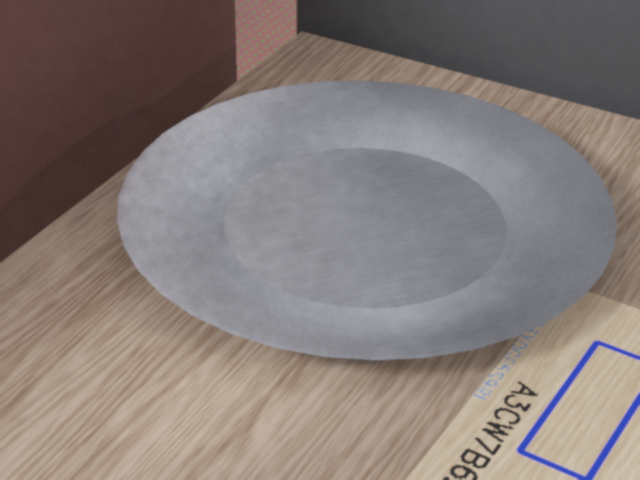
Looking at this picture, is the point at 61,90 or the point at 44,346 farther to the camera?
the point at 61,90

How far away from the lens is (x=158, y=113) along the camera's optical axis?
841 millimetres

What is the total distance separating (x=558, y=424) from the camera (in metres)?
0.55

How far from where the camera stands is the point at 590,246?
2.056 ft

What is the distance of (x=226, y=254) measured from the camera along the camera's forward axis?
2.084 ft

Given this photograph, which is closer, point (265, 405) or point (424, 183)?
point (265, 405)

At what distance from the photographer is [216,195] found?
2.222ft

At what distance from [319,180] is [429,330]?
0.489 ft

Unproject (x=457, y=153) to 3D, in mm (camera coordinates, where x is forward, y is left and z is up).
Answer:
(715, -78, 49)

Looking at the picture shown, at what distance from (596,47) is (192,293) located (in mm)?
322

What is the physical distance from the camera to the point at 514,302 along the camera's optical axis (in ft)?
1.95

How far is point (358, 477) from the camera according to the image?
51.9cm

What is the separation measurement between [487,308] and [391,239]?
0.08 m

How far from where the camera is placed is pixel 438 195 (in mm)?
685

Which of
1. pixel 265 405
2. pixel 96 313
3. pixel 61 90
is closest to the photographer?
pixel 265 405

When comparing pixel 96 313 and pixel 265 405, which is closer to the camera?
pixel 265 405

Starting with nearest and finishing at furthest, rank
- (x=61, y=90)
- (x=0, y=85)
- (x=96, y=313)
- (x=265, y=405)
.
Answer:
1. (x=265, y=405)
2. (x=96, y=313)
3. (x=0, y=85)
4. (x=61, y=90)

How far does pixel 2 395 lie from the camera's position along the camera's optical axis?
1.825ft

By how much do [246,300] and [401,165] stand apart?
156mm

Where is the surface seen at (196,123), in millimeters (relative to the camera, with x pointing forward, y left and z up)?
(718, 70, 66)

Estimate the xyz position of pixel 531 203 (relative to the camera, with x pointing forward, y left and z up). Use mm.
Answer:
(671, -113, 19)

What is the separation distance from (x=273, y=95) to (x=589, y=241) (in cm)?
21.7

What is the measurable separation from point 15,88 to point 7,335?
17.3 centimetres
